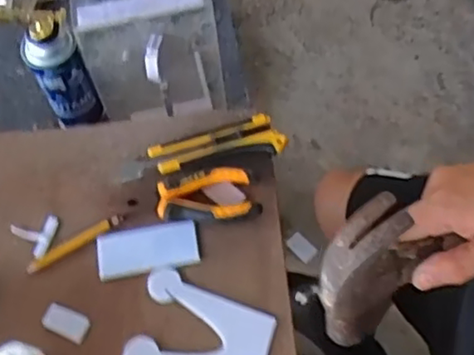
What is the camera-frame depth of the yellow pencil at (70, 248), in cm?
58.6
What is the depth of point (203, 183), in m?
0.586
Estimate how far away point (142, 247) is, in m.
0.576
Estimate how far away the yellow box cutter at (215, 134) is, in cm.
62.3
